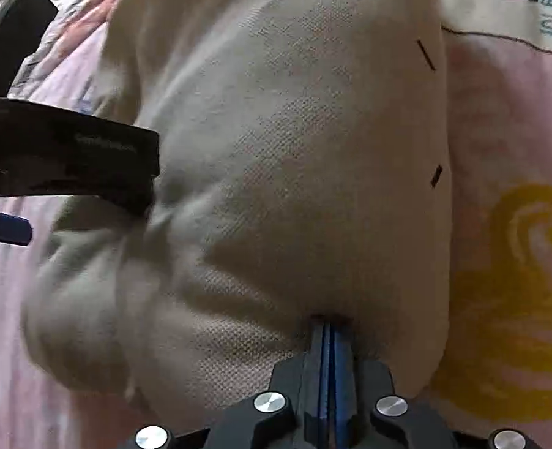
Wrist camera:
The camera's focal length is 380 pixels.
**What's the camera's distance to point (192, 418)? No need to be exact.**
0.12 m

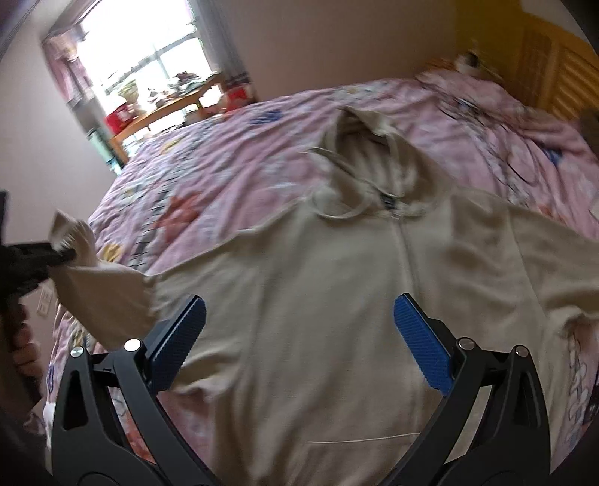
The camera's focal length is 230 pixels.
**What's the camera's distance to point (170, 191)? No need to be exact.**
0.61 m

